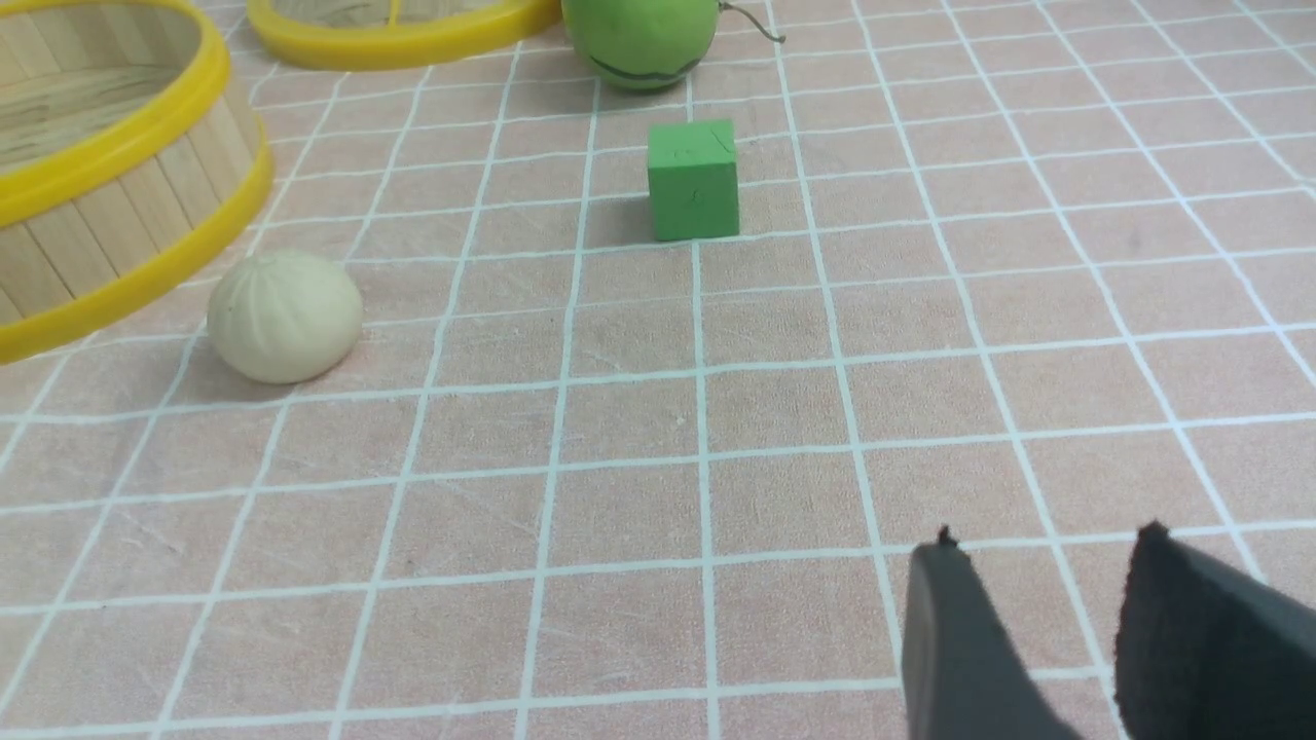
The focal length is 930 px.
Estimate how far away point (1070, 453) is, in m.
0.282
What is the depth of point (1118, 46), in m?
0.463
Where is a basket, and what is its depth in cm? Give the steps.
Pixel: (326, 34)
Opposite edges: (258, 35), (533, 35)
Size in the image = 533 - 258 = 275 px
Actual size: about 16.1 cm
Distance from the camera = focal length * actual size / size in the image = 930 * 16.1 / 275 = 54.4 cm
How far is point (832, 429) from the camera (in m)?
0.299
